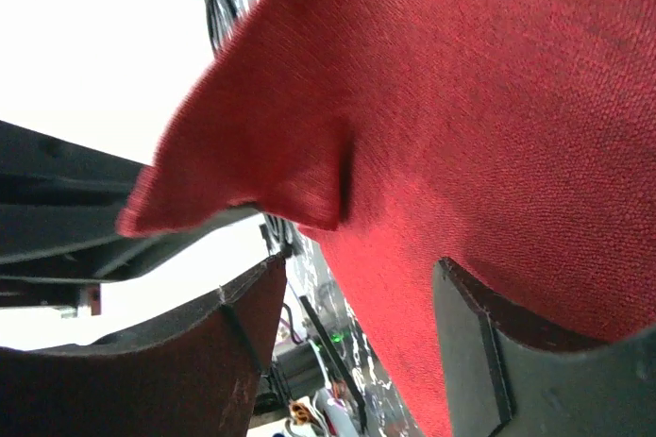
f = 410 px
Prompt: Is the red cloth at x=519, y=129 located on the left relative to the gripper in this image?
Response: No

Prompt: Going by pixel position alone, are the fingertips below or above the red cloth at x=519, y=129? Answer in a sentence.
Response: The fingertips appear below the red cloth at x=519, y=129 in the frame.

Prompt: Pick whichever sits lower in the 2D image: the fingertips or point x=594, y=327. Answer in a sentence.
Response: In the 2D image, point x=594, y=327 appears lower than the fingertips.

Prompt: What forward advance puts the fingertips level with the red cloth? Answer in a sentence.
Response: The forward distance from the fingertips along the gripper's pointing direction to the red cloth is 0.009 m.

